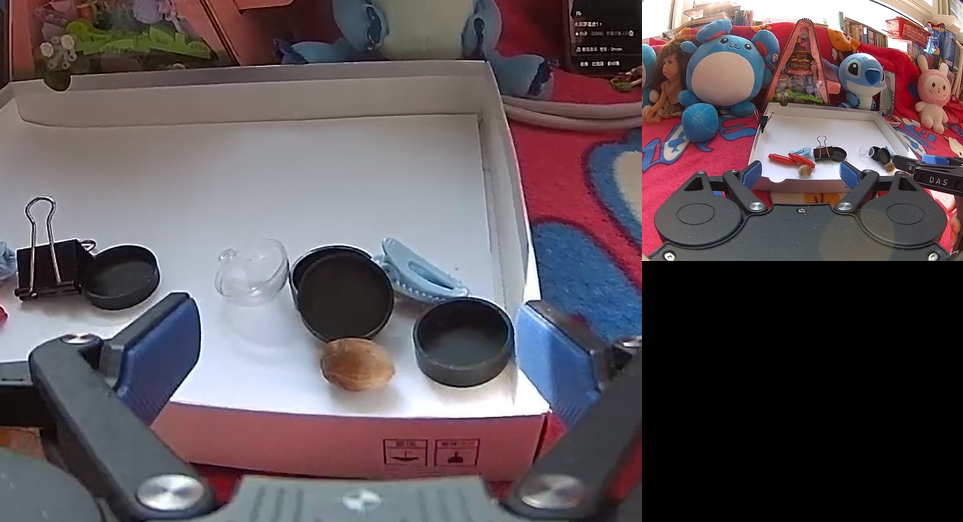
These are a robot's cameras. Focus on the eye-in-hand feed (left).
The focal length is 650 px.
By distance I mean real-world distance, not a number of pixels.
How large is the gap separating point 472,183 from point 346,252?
0.267ft

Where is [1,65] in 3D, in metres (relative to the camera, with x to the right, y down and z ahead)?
(-0.231, -0.130, 0.413)

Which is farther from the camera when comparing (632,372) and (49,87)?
(49,87)

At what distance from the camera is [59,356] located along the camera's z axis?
91mm

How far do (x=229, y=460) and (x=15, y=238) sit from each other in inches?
6.90

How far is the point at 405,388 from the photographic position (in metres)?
0.217

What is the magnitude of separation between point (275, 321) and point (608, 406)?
179mm

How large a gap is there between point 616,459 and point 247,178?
0.276 metres

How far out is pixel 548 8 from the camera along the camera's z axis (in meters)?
0.392

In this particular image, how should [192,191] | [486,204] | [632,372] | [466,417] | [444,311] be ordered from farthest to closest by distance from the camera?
[192,191], [486,204], [444,311], [466,417], [632,372]

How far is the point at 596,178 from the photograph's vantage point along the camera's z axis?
0.294m

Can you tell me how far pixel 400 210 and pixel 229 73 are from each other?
0.138 metres

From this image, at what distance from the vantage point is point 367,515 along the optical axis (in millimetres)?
59

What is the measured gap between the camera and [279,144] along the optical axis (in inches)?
13.63

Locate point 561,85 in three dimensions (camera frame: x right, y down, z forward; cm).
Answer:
(14.9, -10.5, 37.3)

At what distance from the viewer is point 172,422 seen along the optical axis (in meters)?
0.186

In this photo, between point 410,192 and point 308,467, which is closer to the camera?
point 308,467

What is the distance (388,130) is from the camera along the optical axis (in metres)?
0.345

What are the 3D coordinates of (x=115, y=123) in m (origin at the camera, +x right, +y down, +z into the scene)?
(-0.127, -0.081, 0.382)

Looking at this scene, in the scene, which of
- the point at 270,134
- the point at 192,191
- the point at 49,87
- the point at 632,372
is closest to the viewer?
the point at 632,372

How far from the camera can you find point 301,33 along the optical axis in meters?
0.386

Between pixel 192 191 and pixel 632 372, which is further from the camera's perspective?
pixel 192 191

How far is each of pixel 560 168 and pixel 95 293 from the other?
223 mm
